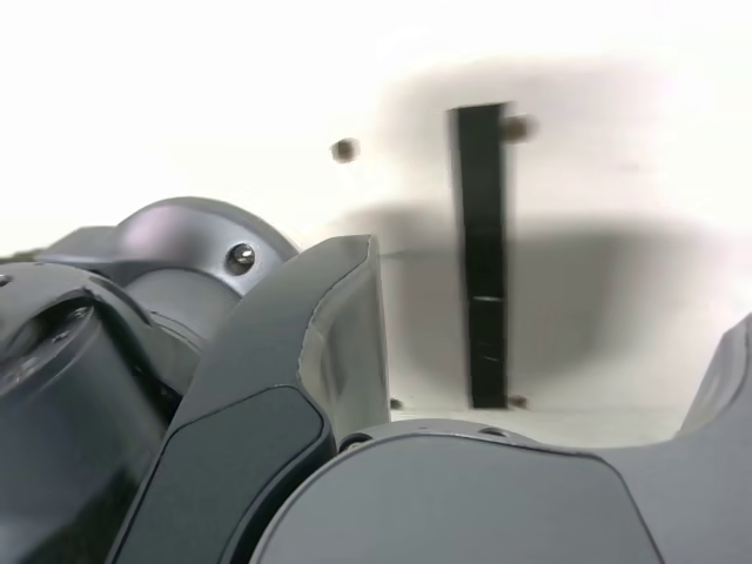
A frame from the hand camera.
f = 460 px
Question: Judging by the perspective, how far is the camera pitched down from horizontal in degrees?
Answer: 58

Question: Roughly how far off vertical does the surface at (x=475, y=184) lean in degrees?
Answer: 89

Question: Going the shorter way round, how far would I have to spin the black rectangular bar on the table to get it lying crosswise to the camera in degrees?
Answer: 81

